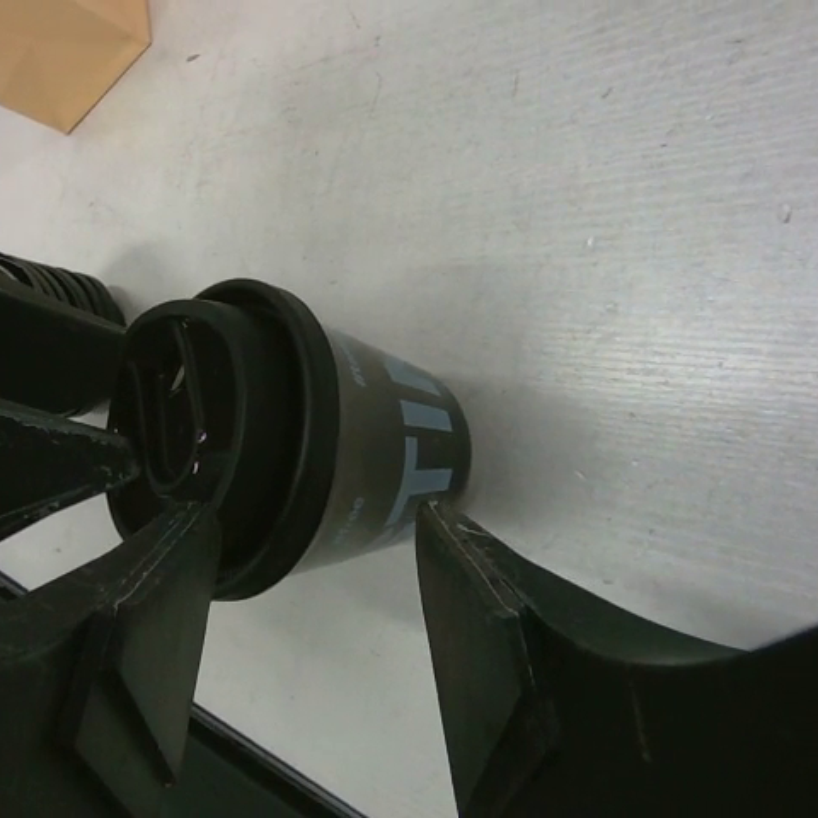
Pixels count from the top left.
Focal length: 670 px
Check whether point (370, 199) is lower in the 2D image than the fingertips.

No.

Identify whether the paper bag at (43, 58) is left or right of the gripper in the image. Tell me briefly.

My answer: left.

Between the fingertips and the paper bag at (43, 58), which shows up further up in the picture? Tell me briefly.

The paper bag at (43, 58) is further up in the picture.

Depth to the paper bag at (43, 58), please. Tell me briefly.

Looks like 16.9 inches.

